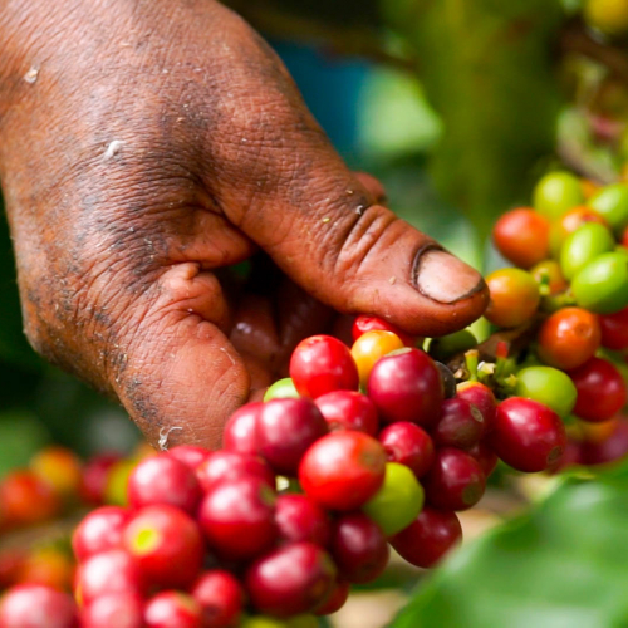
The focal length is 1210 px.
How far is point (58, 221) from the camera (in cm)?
32.2
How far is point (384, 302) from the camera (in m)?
0.303
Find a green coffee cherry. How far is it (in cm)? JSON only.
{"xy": [396, 500], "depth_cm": 22.5}
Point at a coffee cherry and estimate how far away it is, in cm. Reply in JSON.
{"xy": [290, 579], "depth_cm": 20.7}
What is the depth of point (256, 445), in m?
0.229
